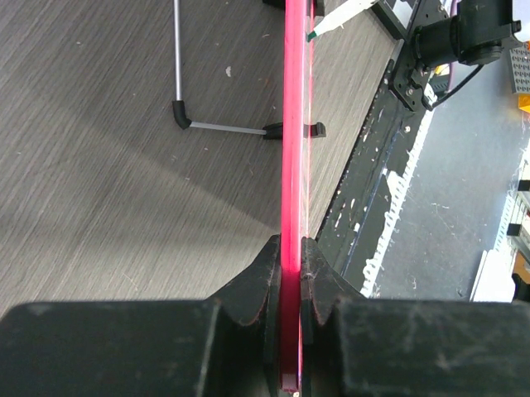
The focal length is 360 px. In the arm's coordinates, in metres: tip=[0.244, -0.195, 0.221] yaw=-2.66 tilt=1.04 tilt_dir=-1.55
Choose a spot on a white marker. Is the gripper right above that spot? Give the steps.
White marker: pixel (330, 25)
Going straight down, the gripper lands at: (148, 222)
Gap right in the image ≈ 0.047 m
Gap up in the image ≈ 0.116 m
Image right, in the arm's axes = (cos(yaw), sin(yaw)) = (cos(-2.66), sin(-2.66)) = (-0.886, -0.463)
Image up, in the arm's axes = (-sin(yaw), cos(yaw)) = (0.463, -0.886)
Move = gap right × image right + gap up × image up = 0.047 × (-0.886, -0.463) + 0.116 × (0.463, -0.886) = (0.012, -0.125) m
New position = tip + move = (0.244, -0.195) + (0.012, -0.125) = (0.256, -0.320) m
Distance to move = √(0.012² + (-0.125)²) = 0.126 m
Lined up (within 0.02 m)? 0.126 ≥ 0.02, so no
